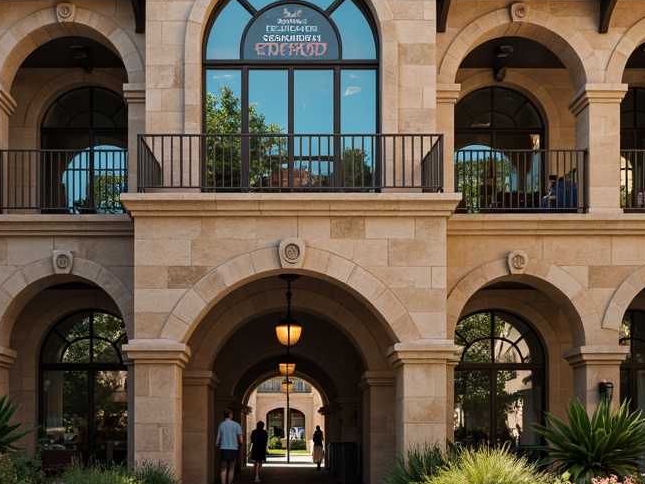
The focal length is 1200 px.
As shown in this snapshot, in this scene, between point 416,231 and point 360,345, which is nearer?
point 416,231

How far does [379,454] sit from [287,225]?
5145mm

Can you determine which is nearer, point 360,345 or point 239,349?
point 360,345

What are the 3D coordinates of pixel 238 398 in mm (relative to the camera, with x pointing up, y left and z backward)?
(-4310, 2324, -33271)

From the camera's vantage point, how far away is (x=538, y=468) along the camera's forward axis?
19216 millimetres

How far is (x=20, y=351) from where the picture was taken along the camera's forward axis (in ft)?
74.6

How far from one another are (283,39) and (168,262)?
4234mm

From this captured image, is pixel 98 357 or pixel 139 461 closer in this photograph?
pixel 139 461

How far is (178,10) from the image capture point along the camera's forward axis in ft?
62.3

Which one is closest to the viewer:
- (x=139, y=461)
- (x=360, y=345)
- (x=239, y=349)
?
(x=139, y=461)

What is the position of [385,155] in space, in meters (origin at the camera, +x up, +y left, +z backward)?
(1.37, -1.00, -18.96)

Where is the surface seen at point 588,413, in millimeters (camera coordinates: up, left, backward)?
(-2782, -4325, -19868)

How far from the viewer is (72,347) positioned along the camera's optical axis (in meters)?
23.4

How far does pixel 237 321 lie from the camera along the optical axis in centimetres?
2205

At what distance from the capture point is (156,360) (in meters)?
18.1

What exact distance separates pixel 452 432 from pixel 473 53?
7101 millimetres

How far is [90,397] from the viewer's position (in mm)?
23459

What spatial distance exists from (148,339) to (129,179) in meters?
3.14

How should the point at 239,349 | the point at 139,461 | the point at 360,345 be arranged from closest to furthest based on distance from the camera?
1. the point at 139,461
2. the point at 360,345
3. the point at 239,349

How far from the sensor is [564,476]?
15317mm

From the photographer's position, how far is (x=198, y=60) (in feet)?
62.1

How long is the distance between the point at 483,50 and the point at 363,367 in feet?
22.3

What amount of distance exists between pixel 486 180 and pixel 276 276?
4185mm
